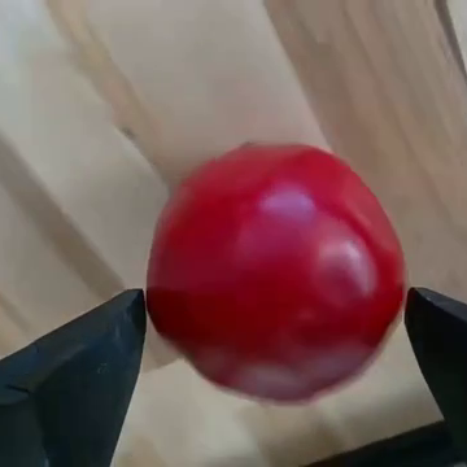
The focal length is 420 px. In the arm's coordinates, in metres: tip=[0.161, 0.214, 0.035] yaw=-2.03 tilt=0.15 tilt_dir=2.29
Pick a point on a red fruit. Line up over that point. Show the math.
Red fruit: pixel (275, 273)
Where the gripper would land: (284, 306)
Error right in the picture: about -0.003 m
Error up in the picture: about 0.017 m
Picture right, in the arm's axes = (cos(yaw), sin(yaw)) = (cos(-2.03), sin(-2.03)) = (-0.443, -0.896)
Picture up, in the arm's axes = (-sin(yaw), cos(yaw)) = (0.896, -0.443)
Move = error right * picture right + error up * picture up = -0.003 * (-0.443, -0.896) + 0.017 * (0.896, -0.443) = (0.017, -0.005) m
Goal = tip + move = (0.161, 0.214) + (0.017, -0.005) = (0.178, 0.209) m
Length of the move = sqrt(0.017^2 + (-0.005)^2) = 0.018 m
Lined up before the move (within 0.02 m)? 0.018 < 0.02, so yes
